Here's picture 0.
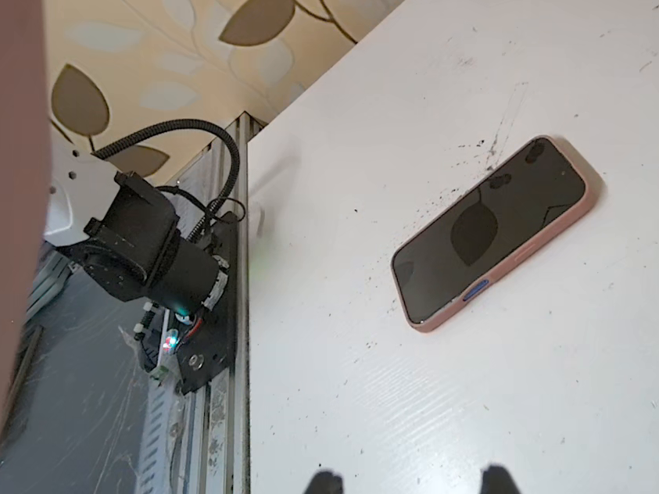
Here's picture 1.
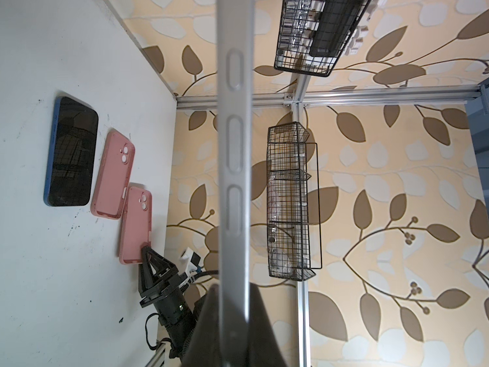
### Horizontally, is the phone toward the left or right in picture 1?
left

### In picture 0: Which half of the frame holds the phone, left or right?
right

